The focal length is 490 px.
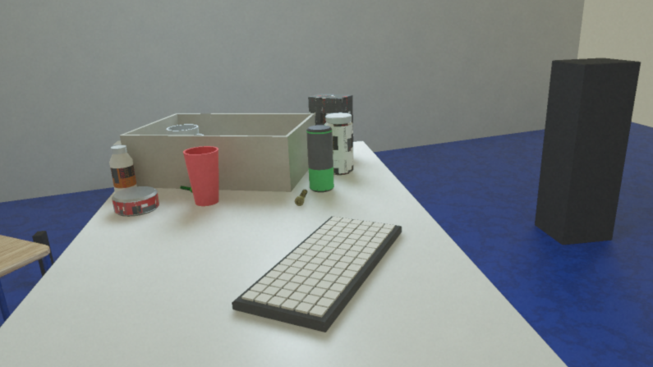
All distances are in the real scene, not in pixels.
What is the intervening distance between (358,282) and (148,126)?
0.756 meters

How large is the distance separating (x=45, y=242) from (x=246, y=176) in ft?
6.204

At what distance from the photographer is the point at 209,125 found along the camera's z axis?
1308 mm

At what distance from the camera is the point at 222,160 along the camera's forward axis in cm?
105.1

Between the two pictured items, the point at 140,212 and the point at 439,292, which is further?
the point at 140,212

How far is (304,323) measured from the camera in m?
0.575

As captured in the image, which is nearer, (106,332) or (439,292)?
(106,332)

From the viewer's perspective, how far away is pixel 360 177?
112.0 cm

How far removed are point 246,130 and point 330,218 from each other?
524mm

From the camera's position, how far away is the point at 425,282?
668mm

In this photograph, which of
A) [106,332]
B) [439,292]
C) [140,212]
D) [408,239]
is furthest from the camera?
[140,212]

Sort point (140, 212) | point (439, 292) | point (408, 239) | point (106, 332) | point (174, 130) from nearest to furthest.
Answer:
point (106, 332) < point (439, 292) < point (408, 239) < point (140, 212) < point (174, 130)

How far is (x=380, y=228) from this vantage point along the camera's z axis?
809mm

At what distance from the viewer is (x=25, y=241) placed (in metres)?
2.024

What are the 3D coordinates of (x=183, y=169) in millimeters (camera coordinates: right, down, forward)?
(-312, -30, 1076)

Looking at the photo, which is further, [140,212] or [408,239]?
[140,212]

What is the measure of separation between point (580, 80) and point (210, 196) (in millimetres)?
2281

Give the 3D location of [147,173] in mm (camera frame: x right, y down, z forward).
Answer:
(-398, -22, 1097)

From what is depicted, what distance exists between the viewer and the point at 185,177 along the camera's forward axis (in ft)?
3.549

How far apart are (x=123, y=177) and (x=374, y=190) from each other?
53.6 cm

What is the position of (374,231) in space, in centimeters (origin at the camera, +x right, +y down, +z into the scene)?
(7.8, 7.8, 79.3)

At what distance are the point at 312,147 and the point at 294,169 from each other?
8.7 cm

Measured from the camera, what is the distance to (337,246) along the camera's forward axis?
0.745m
